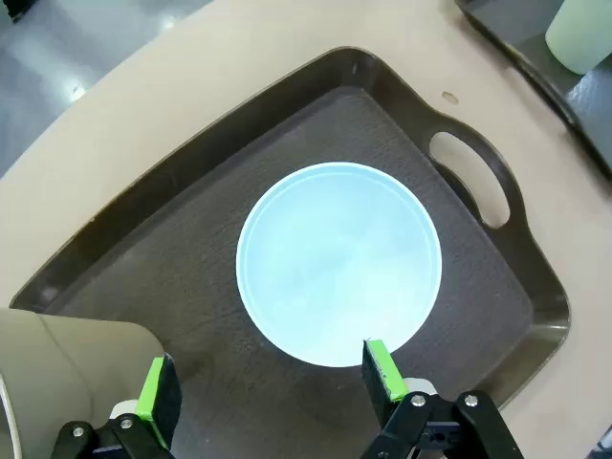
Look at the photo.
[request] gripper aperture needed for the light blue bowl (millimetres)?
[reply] about 113 millimeters
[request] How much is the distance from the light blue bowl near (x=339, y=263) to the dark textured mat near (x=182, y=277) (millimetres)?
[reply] about 121 millimeters
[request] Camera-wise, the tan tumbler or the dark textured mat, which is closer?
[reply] the tan tumbler
